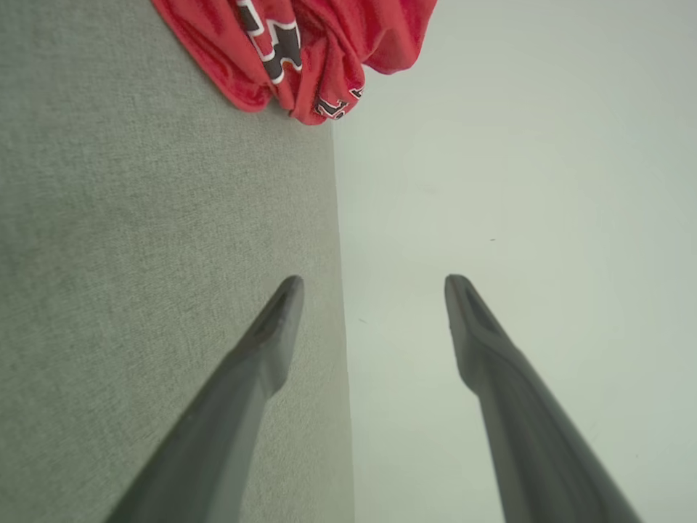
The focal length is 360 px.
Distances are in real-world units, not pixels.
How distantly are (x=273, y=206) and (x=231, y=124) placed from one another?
67 mm

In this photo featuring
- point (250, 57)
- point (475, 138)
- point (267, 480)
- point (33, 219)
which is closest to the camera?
point (33, 219)

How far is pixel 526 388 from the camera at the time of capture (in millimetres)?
69

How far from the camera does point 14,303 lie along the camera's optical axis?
112 millimetres

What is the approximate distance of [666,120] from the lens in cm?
53.0

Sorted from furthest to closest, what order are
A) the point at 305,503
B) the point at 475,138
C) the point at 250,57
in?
1. the point at 475,138
2. the point at 305,503
3. the point at 250,57

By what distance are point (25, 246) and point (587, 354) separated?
824mm

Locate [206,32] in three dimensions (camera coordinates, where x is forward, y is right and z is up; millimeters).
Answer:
(171, -67, 108)

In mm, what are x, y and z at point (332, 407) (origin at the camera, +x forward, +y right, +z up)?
(412, -18, -174)

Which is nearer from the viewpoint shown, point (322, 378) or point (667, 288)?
point (322, 378)

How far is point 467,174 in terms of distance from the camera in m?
0.609

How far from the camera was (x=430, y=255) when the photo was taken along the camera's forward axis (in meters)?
0.661

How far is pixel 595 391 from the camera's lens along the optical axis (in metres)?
0.682

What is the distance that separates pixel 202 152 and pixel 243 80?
0.052 m

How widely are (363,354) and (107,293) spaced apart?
64.4 centimetres

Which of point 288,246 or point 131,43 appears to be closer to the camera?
point 131,43

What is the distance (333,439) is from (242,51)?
40.0 centimetres

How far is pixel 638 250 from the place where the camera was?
1.945 feet

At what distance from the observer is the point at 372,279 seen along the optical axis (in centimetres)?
69.3

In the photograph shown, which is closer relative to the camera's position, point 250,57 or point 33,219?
point 33,219

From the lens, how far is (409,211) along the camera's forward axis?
0.644 m

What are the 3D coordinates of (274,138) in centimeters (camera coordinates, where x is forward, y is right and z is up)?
(27.1, -5.5, 9.2)

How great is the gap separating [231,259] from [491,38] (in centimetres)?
56.2
